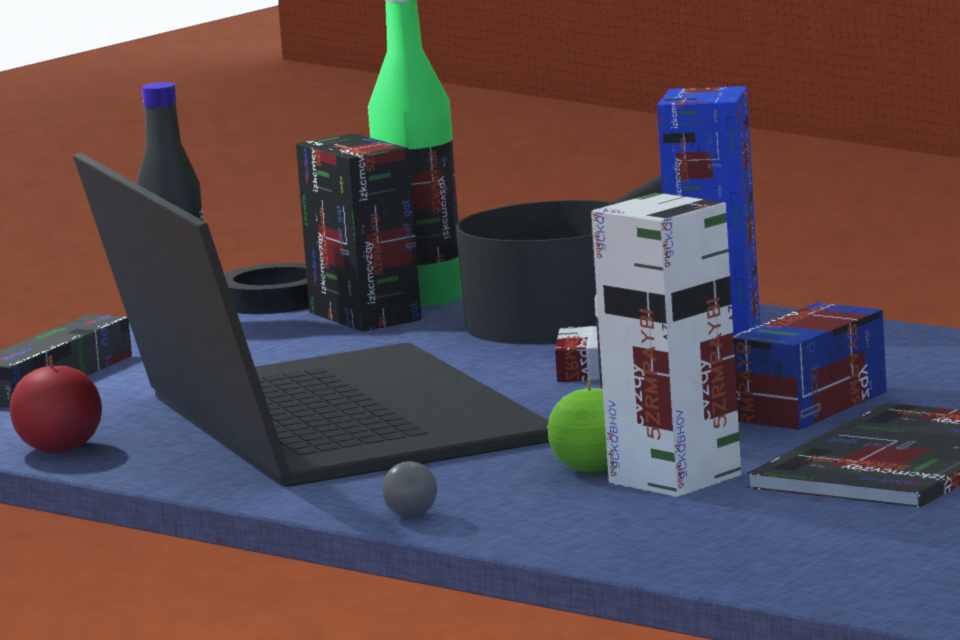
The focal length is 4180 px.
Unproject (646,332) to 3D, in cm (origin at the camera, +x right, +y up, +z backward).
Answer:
(12.7, -1.0, -319.2)

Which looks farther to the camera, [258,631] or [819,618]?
[258,631]

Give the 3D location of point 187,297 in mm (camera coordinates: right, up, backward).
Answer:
(-236, 18, -3369)

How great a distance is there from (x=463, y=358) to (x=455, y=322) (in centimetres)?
13.9

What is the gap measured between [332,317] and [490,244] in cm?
21.7

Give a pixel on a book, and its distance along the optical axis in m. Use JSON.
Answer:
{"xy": [874, 458], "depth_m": 3.230}

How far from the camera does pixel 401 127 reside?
3852 mm

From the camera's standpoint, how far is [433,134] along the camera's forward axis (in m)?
3.86

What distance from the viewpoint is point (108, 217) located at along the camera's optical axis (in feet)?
11.57

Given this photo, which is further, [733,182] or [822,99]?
[822,99]

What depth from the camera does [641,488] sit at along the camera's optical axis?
323.3cm

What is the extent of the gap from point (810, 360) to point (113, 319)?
714mm

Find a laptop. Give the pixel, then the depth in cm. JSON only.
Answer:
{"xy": [303, 396], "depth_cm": 354.1}

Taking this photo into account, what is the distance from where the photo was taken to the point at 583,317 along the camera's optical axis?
371.2 cm

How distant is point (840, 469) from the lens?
320.7cm

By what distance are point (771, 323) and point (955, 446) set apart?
0.805ft

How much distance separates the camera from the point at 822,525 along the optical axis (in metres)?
3.11

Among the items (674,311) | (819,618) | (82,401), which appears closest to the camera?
(819,618)

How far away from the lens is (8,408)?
11.893ft
